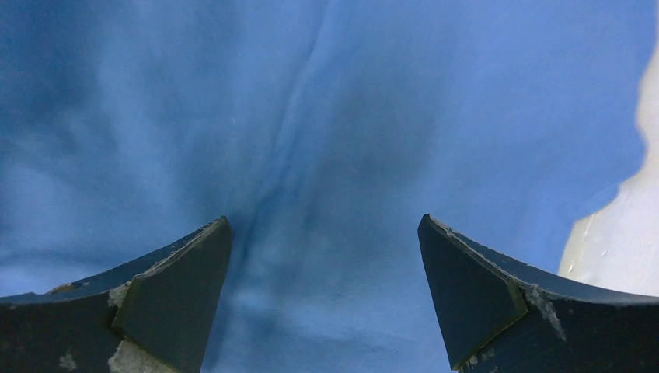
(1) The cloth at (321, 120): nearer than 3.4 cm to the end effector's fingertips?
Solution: No.
